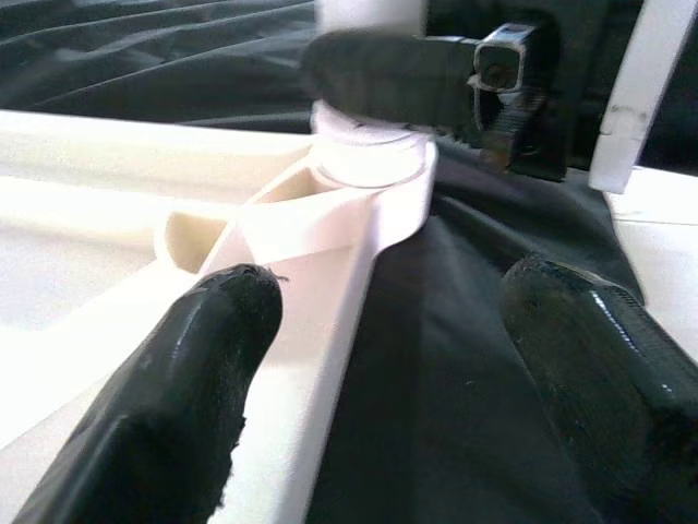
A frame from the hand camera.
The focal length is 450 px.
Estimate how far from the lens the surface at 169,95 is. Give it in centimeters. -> Approximately 31 cm.
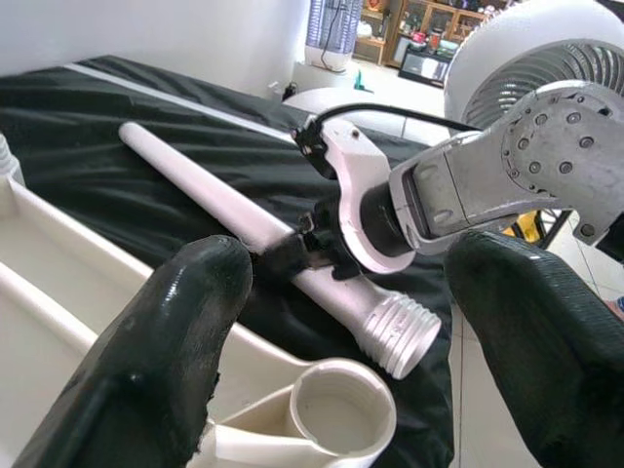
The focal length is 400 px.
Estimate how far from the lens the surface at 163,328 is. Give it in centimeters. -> Approximately 6 cm.
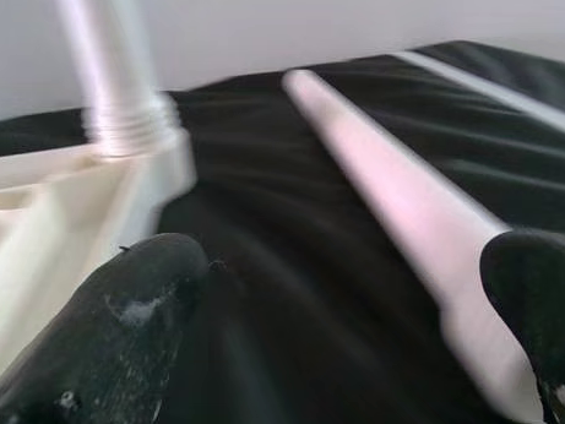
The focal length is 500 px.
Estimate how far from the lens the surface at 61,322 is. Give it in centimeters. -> Approximately 7 cm.
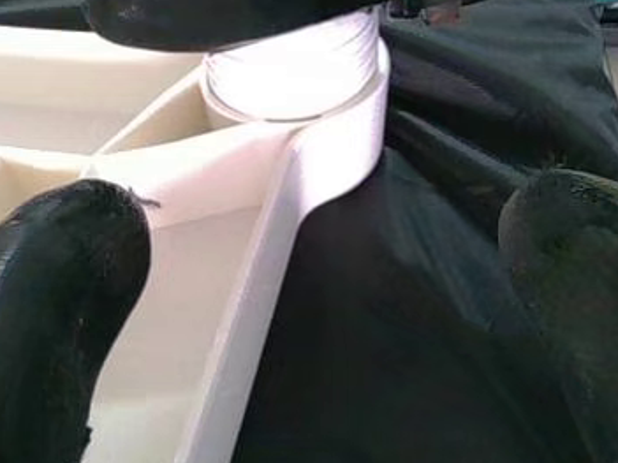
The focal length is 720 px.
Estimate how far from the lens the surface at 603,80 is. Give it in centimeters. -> Approximately 25 cm.
